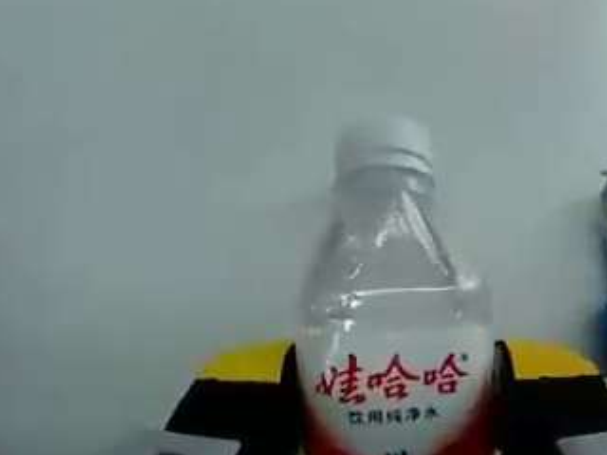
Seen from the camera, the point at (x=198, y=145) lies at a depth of 6.4 inches.
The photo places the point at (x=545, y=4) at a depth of 7.8 inches.
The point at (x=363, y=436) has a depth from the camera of 3.3 inches.
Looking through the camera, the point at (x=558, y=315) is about 5.5 inches away.
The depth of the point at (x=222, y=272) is 5.8 inches.
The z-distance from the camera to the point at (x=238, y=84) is 6.8 inches.
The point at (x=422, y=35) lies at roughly 7.3 inches from the camera.
